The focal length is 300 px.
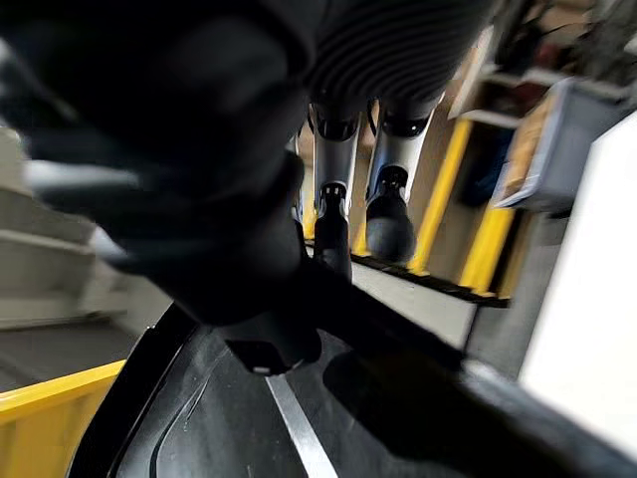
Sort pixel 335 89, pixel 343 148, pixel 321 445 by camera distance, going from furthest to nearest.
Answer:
pixel 343 148 > pixel 321 445 > pixel 335 89

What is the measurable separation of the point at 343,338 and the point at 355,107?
2.92 inches

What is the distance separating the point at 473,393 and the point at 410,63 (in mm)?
84

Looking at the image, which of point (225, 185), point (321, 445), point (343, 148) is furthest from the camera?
point (343, 148)

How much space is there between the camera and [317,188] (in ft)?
0.502

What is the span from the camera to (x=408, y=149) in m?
0.133

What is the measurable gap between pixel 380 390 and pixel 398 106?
96 mm

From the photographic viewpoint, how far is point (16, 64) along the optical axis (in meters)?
0.040

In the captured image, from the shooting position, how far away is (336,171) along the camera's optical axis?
14.3 cm

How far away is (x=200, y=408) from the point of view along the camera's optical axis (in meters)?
0.146

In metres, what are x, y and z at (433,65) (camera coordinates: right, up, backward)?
(0.031, 0.046, -0.074)

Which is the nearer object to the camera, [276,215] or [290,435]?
[276,215]

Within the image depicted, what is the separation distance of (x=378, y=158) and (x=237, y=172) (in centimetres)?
10.5

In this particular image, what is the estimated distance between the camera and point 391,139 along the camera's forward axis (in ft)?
0.428

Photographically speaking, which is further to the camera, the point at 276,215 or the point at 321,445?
the point at 321,445

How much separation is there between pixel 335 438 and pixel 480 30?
0.399 feet

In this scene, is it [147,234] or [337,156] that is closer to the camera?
[147,234]

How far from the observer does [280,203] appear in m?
0.063

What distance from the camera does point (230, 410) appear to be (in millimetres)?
137

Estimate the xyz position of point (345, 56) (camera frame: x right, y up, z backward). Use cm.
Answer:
(0.8, 4.1, -6.3)

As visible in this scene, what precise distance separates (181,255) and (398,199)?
0.336ft

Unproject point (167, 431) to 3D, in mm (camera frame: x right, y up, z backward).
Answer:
(-68, -86, -143)

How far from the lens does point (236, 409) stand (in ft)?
0.446
